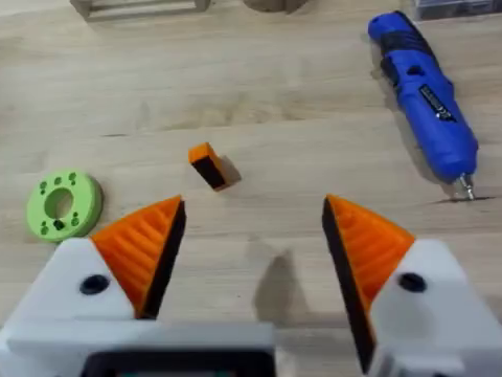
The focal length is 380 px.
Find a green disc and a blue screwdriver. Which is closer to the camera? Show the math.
Green disc: at (67, 186), depth ≈ 45.1 cm
Blue screwdriver: at (409, 64), depth ≈ 39.8 cm
Comparison: 39.8 < 45.1
Closer: blue screwdriver
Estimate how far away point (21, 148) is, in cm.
50.8
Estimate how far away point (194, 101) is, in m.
0.480
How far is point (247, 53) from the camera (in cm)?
48.8
